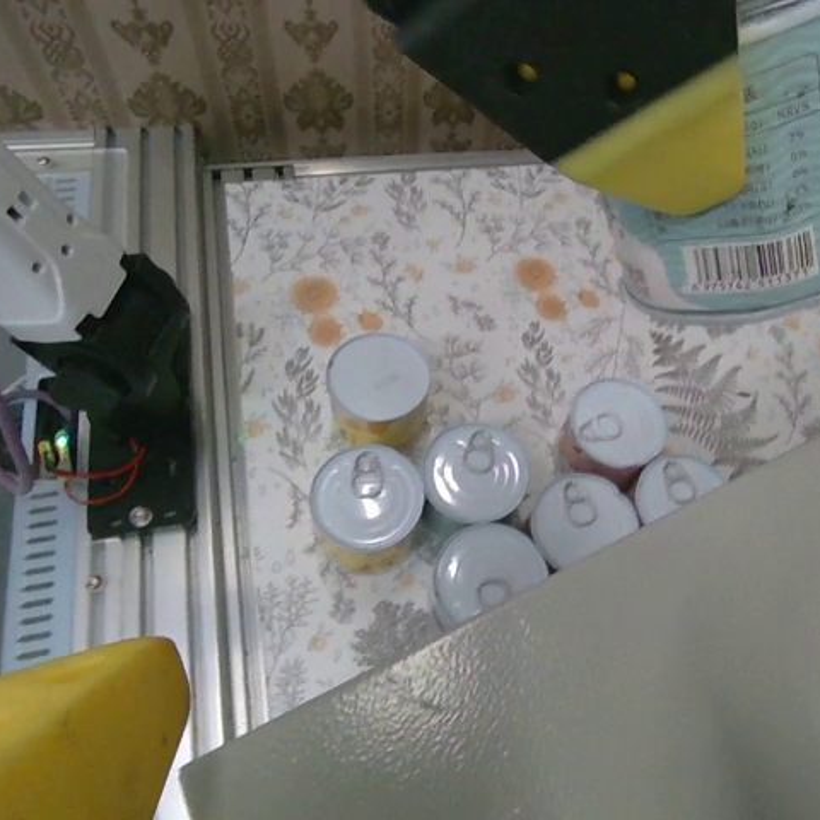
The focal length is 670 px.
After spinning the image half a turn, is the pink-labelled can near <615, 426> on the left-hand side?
Yes
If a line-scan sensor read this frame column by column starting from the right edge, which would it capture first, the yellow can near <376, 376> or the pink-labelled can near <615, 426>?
The pink-labelled can
